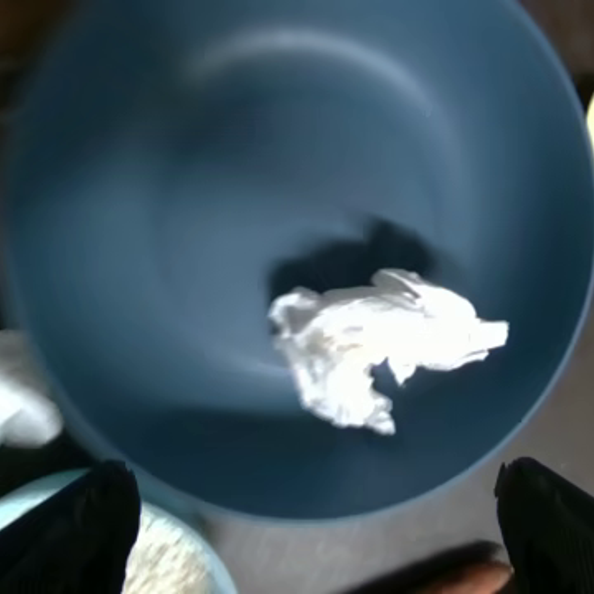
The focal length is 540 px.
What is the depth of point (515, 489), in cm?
8.8
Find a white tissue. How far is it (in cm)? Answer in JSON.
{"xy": [403, 322], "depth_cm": 19.2}
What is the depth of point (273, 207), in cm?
21.8
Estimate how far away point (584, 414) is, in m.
0.258
